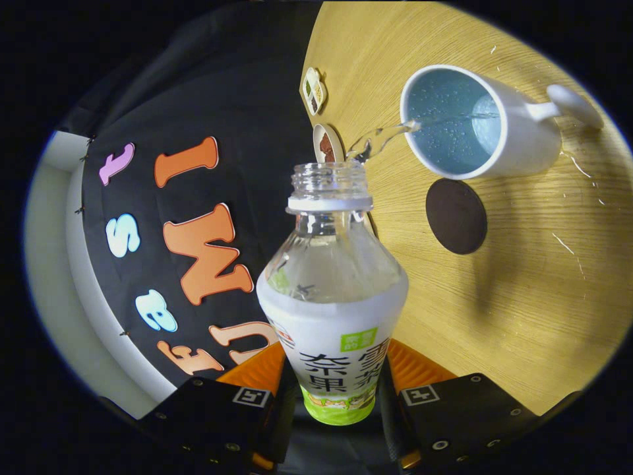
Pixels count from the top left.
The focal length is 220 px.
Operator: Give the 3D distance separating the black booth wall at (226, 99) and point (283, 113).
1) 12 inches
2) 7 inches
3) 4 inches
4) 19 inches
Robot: 1) 12 inches
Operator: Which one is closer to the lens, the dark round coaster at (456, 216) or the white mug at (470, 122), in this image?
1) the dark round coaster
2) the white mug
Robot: 2) the white mug
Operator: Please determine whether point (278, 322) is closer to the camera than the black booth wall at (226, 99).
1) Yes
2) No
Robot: 1) Yes
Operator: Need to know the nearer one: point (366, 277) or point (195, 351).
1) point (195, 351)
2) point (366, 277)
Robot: 2) point (366, 277)
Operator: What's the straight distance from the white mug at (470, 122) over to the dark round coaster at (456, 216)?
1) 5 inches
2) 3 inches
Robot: 1) 5 inches
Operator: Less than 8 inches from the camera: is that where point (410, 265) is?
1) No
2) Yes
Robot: 1) No
